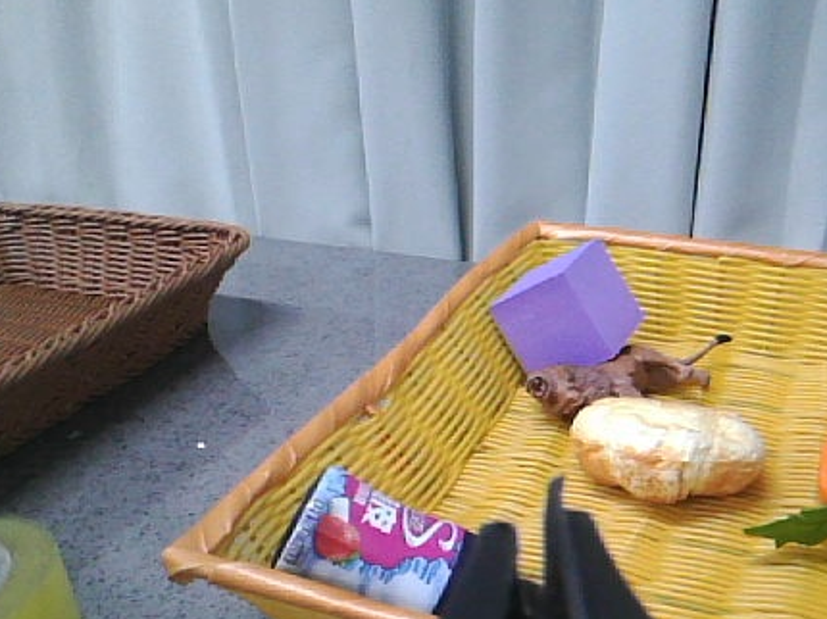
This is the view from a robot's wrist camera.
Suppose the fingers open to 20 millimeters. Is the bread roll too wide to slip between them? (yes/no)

Yes

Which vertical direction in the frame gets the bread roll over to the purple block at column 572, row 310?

up

